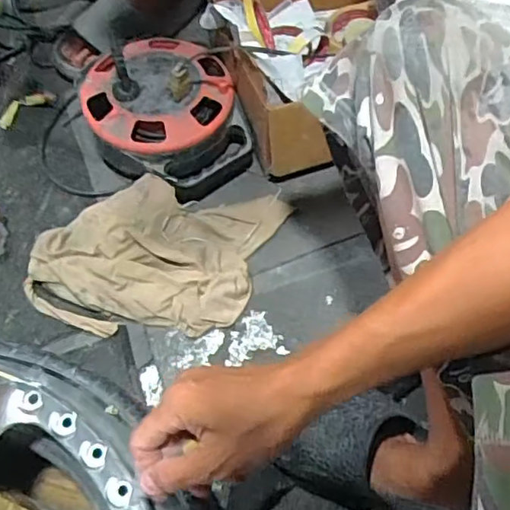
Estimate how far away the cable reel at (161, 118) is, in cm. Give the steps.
Edge pixels: (85, 120), (245, 120)
Actual span ≈ 22.4 cm
Apparent span = 245 − 85 = 160 px
Focal length ≈ 580 px
Depth = focal length × actual span ÷ apparent span = 580 × 22.4 ÷ 160 = 81.2 cm
